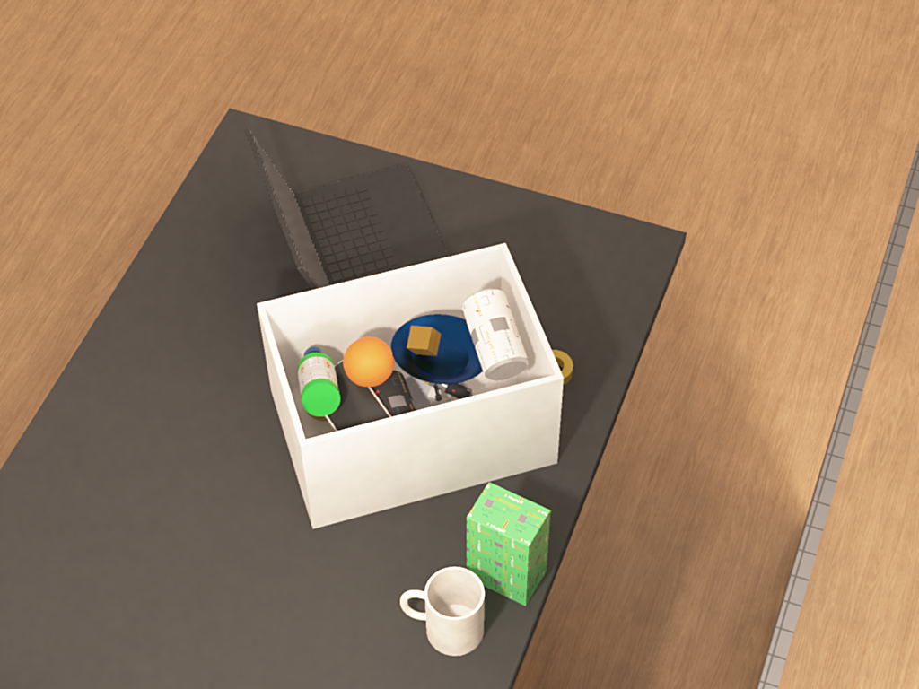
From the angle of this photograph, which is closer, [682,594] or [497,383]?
[497,383]

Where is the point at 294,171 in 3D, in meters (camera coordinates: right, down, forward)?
(-0.283, -0.297, 2.941)

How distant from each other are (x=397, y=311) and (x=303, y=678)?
57.0cm

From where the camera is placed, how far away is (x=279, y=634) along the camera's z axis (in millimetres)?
2411

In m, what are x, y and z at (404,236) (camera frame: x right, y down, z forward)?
(-0.091, -0.179, 2.836)

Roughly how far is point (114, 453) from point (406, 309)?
493 mm

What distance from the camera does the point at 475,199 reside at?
2.900m

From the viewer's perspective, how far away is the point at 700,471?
349.9 centimetres

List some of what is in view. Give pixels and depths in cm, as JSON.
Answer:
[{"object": "bottle", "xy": [318, 383], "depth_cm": 243.8}, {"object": "block", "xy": [424, 340], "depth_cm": 248.8}]

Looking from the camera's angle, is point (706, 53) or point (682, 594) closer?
point (682, 594)

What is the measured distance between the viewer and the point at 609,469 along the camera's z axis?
3503mm

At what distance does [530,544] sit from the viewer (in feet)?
7.567

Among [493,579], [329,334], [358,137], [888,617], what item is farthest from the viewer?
[358,137]

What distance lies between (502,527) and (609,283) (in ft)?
2.013

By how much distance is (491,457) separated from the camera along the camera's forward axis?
2512 millimetres

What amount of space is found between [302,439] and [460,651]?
37.0 cm

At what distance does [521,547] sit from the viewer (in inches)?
91.06

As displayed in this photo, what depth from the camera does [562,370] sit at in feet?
8.726
